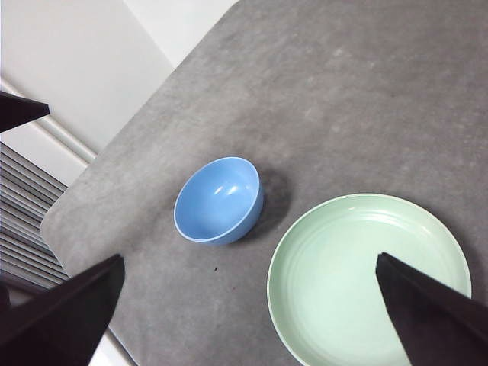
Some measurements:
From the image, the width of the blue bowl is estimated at 13.3 centimeters.
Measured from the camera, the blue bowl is 53.1 centimeters away.
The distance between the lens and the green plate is 36.1 centimeters.
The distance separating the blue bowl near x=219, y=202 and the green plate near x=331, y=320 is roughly 24.3 centimeters.
